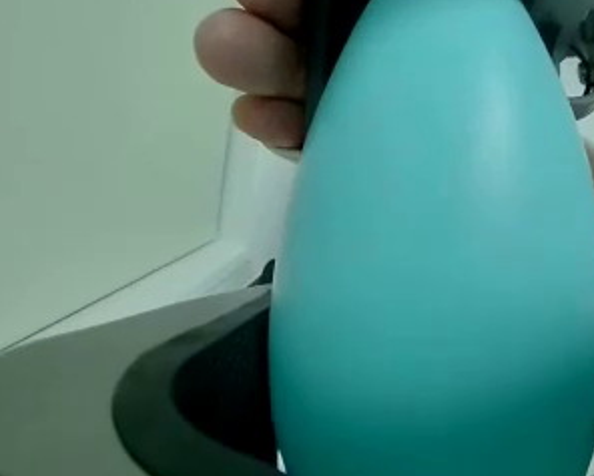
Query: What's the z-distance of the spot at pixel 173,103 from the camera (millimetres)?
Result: 1425 millimetres
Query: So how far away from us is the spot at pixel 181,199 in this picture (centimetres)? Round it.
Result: 174 centimetres
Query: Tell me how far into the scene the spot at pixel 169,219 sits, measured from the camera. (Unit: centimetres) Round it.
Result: 170 centimetres
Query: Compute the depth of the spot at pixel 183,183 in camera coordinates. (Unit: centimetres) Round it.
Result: 171 centimetres
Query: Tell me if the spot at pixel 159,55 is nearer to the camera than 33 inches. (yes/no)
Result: No
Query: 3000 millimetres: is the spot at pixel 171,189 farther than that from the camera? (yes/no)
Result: No
